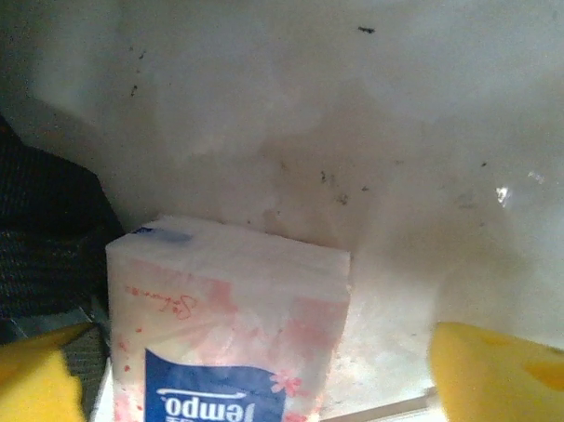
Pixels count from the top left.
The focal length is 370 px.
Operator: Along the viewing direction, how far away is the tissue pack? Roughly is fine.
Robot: 3 inches
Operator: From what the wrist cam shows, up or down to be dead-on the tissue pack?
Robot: up
